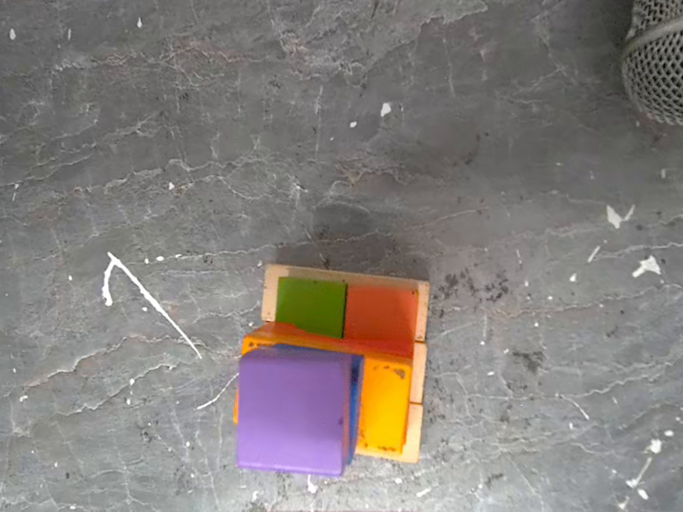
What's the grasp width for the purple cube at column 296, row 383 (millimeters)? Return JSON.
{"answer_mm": 30}
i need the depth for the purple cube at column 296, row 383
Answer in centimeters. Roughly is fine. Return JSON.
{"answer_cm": 14}
